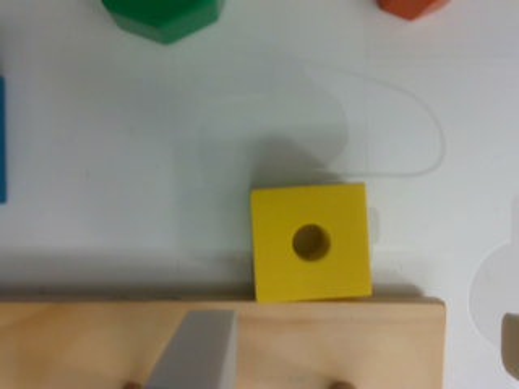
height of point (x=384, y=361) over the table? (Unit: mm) About 18 millimetres
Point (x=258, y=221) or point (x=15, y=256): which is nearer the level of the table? Point (x=15, y=256)
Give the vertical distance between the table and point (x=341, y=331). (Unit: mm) About 19 millimetres
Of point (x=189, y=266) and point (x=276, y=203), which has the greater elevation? Point (x=276, y=203)
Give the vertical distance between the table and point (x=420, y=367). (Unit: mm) About 18 millimetres
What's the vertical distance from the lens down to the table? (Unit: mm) About 242 millimetres
